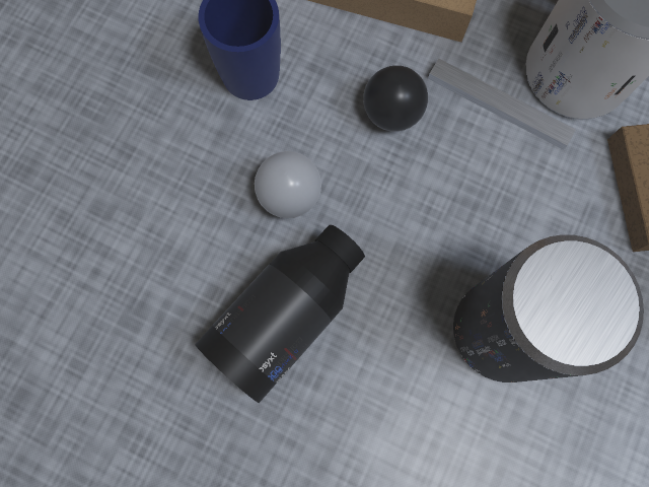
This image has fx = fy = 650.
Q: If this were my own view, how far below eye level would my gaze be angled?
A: 76°
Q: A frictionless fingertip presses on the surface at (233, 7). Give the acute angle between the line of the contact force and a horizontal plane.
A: 2°
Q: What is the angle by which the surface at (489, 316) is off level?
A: 90°
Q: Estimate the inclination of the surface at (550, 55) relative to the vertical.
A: 0°
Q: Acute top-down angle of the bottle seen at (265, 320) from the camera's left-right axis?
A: 48°
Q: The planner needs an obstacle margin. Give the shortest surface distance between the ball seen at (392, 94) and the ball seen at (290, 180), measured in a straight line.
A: 50 millimeters
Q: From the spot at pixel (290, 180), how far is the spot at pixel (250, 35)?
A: 117 millimeters
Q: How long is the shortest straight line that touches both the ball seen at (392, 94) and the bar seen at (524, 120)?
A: 18 millimeters
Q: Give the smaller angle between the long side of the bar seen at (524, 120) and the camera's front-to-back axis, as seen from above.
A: 62°
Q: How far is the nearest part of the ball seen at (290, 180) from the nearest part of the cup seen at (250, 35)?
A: 50 millimeters
